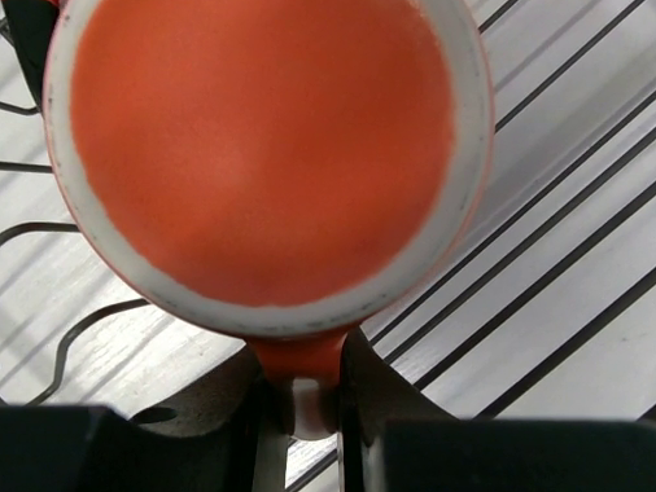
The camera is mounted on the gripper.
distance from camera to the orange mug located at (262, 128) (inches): 2.9
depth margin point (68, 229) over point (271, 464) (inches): 5.0
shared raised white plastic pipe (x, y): not in this picture
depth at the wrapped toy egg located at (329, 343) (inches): no wrapped toy egg visible
